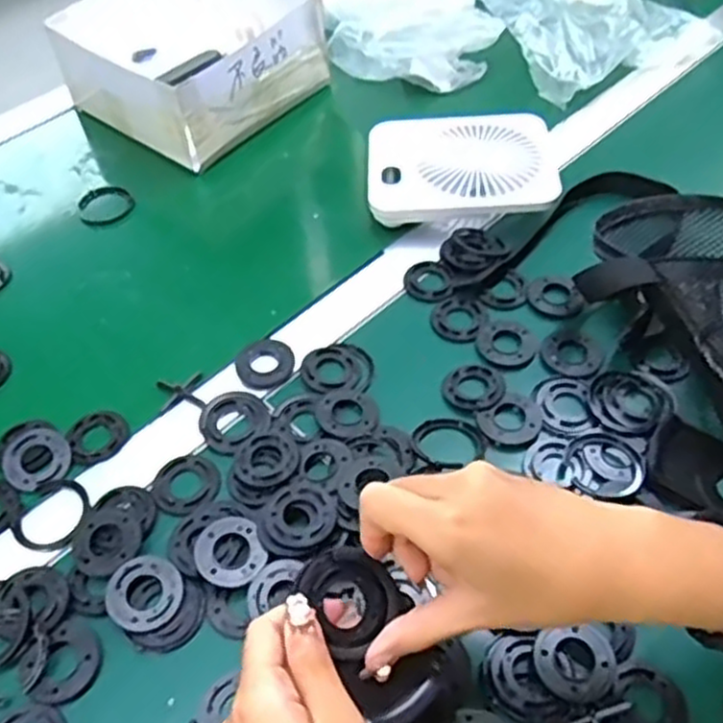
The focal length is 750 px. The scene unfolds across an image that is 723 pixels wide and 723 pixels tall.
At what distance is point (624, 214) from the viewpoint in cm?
58.6

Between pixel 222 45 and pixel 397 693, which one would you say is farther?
pixel 222 45

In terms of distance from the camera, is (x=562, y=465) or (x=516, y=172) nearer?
(x=562, y=465)

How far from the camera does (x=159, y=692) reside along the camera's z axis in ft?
1.397

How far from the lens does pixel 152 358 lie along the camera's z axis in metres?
0.573

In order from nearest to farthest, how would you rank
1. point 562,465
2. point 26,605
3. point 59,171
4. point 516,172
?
1. point 26,605
2. point 562,465
3. point 516,172
4. point 59,171

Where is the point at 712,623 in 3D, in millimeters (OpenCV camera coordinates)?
(160, 119, 343)

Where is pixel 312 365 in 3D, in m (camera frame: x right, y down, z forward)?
(-0.037, 0.003, 0.559)

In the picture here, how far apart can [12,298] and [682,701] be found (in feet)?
1.858

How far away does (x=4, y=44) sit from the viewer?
157.4 cm

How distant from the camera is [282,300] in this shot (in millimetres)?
606

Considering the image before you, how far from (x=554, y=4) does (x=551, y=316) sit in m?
0.380

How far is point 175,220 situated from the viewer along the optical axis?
2.267 ft

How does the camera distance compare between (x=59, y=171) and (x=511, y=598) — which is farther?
(x=59, y=171)

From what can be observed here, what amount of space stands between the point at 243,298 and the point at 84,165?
259mm

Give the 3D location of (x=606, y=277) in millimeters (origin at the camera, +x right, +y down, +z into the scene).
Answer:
(173, -59, 528)

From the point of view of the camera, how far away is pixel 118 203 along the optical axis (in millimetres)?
697

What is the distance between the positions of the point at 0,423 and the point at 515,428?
36.7cm

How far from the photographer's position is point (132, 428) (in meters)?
0.537

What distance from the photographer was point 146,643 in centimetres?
43.9

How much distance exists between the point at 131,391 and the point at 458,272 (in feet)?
0.902

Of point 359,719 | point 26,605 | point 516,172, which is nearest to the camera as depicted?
point 359,719

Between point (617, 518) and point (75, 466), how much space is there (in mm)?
359
